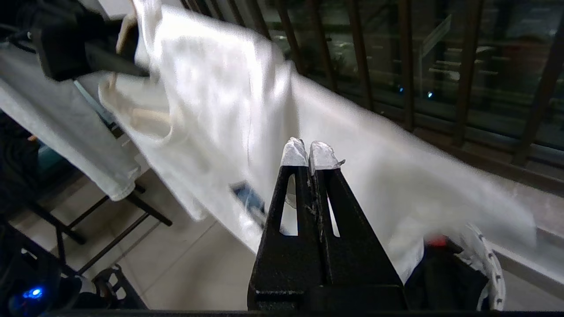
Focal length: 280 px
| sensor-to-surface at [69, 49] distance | 30.5 cm. |
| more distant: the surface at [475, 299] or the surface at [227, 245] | The surface at [227, 245]. |
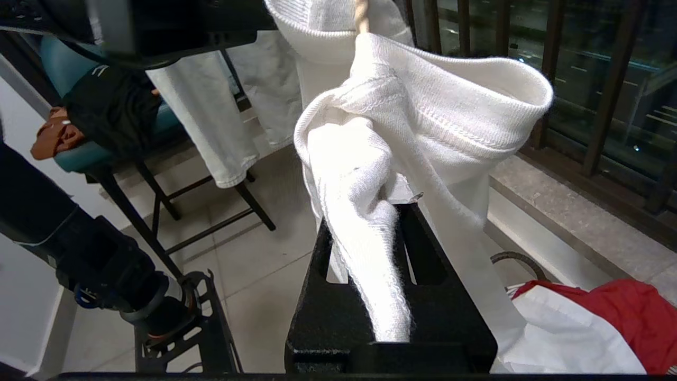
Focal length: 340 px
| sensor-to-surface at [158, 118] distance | 75.2 cm. |
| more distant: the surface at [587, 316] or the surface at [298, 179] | The surface at [298, 179]. |
